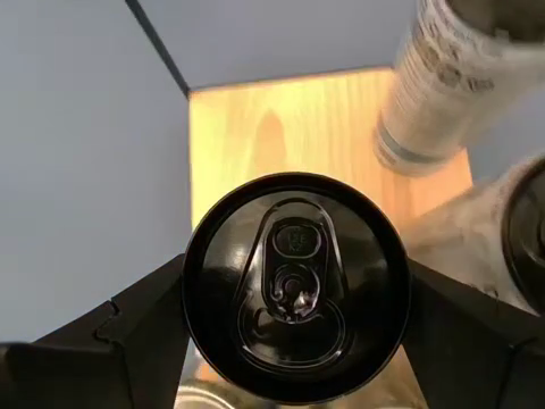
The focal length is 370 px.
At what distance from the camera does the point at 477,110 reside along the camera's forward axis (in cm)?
15.8

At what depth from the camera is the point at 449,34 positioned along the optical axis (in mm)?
124

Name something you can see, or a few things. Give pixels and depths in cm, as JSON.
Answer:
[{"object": "black-topped can", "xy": [295, 273], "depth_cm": 9.2}]

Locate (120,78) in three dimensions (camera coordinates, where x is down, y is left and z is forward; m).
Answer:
(-0.122, 0.148, 0.351)

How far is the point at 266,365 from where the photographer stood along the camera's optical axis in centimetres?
9.1

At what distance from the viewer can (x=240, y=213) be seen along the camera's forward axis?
95mm

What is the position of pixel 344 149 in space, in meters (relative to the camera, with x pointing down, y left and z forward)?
(-0.040, -0.052, 0.269)

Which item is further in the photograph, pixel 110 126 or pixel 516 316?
pixel 110 126

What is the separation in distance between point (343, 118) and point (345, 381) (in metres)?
0.216

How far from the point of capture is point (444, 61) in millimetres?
135

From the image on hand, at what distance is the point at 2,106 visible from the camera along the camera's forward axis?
1.162 feet

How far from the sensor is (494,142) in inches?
11.86

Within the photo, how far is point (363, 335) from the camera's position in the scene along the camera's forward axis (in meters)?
0.091

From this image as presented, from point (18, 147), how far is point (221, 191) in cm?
22.7

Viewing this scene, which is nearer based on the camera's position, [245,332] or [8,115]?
[245,332]

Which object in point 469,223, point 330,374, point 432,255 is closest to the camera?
point 330,374

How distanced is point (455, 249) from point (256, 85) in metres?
0.207

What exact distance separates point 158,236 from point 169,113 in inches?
4.57
